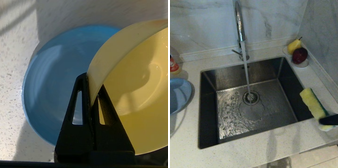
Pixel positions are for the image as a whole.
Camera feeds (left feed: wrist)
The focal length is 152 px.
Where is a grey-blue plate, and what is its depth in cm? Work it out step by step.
Pixel: (53, 82)
Endpoints: (30, 125), (86, 25)
Size in the image = sqrt((86 - 30)**2 + (125 - 25)**2) = 115 px
Physical size ~ 16.7 cm
Depth = focal length * physical size / size in the image = 152 * 16.7 / 115 = 22.1 cm
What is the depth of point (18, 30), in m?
0.20
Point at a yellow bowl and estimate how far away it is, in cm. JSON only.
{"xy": [155, 88], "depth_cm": 16.1}
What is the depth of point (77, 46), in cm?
21.7
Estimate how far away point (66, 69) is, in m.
0.23
